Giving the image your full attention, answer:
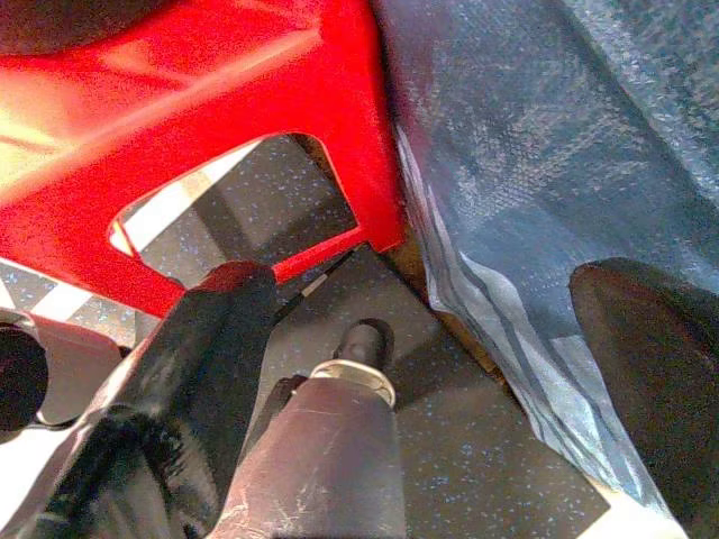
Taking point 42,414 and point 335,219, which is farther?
point 335,219

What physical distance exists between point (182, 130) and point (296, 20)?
3.35 inches

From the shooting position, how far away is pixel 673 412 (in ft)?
0.235

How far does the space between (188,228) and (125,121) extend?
1.471ft

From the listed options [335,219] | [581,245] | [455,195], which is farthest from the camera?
[335,219]

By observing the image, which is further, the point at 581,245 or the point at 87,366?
the point at 87,366

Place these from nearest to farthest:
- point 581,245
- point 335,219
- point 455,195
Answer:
point 581,245
point 455,195
point 335,219

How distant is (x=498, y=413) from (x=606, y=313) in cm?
54.3

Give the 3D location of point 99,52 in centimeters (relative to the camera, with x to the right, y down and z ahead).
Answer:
(-13.8, -11.3, 24.0)

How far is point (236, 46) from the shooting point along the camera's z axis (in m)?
0.237

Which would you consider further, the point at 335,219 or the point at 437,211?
the point at 335,219

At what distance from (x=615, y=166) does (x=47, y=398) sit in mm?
354

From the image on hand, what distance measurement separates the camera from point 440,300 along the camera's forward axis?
0.483 m

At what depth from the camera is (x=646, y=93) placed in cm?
11.6

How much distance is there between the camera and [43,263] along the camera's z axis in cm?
30.9

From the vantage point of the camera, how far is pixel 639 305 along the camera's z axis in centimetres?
7.9

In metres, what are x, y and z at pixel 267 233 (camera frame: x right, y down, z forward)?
(-0.131, -0.045, 0.652)

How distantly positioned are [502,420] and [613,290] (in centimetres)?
55.1

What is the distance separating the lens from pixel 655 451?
77mm

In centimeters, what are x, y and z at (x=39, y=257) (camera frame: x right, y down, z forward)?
(-21.0, -0.4, 29.8)

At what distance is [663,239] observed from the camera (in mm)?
145

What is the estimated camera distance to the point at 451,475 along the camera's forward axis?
1.940ft

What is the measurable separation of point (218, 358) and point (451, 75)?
188 mm
